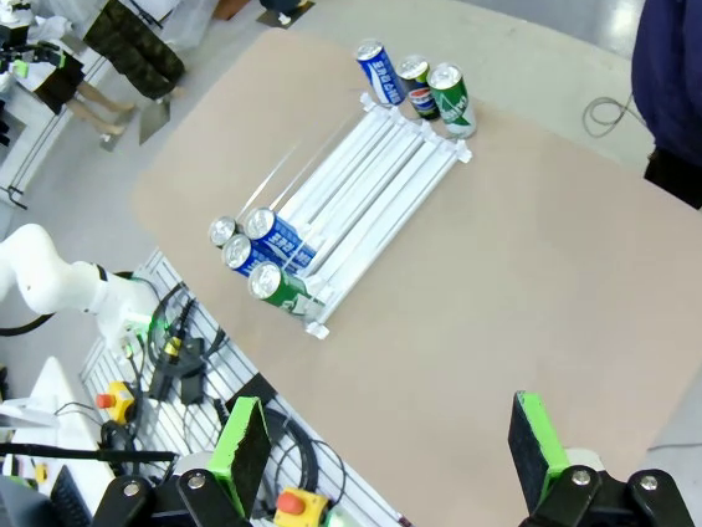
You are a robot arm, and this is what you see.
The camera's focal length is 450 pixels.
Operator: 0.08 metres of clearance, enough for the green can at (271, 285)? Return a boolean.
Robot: true
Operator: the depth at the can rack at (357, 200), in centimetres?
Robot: 74.9 centimetres from the camera.
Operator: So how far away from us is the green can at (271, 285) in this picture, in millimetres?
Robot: Maybe 582 millimetres.
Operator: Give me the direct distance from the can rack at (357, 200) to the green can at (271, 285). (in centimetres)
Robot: Approximately 23.5 centimetres.
